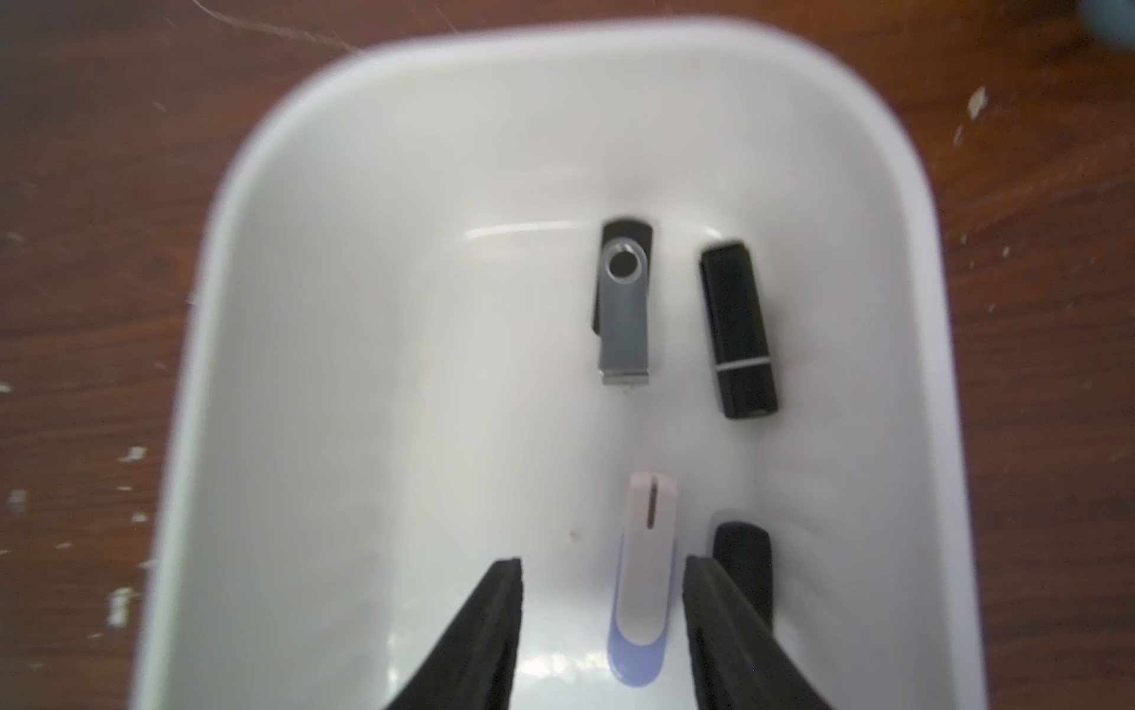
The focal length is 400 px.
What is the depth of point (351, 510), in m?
0.134
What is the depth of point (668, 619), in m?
0.133
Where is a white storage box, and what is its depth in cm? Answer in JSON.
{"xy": [404, 437], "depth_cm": 15.2}
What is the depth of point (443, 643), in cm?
6.7
